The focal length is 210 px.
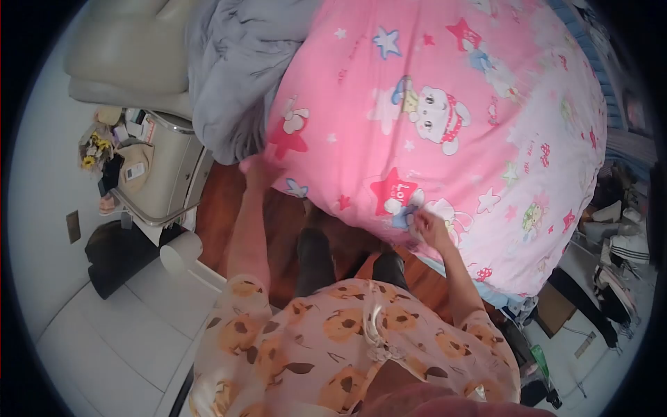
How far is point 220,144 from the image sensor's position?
23.26 inches

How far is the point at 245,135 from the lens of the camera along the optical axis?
58.7 cm

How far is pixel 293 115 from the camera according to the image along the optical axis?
0.462 metres

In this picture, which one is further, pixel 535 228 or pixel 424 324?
pixel 535 228

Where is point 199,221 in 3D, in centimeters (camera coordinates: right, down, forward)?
(-86.0, 2.7, 114.5)

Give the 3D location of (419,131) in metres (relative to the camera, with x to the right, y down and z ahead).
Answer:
(0.227, -0.235, 0.525)

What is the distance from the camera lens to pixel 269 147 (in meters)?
0.540

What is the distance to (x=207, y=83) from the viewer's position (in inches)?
17.00

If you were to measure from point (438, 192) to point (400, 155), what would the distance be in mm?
163

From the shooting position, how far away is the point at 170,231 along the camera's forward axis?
107.8 centimetres

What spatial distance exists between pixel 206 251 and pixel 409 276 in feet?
4.381

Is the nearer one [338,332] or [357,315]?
[338,332]

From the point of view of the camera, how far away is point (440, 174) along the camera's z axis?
0.567 meters

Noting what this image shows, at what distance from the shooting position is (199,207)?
3.615 feet

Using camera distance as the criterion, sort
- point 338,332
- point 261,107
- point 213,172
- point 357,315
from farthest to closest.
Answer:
point 213,172, point 261,107, point 357,315, point 338,332

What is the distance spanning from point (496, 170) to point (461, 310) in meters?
0.480

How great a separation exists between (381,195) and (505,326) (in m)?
2.122

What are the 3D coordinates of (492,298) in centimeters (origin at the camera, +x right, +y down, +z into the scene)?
(93.6, 49.1, 95.9)

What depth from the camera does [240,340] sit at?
0.186 meters

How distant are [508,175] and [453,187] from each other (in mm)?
250

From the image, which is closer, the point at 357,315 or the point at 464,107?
the point at 357,315

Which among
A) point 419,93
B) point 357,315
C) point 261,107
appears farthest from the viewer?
point 261,107

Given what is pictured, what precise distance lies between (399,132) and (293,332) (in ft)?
1.711
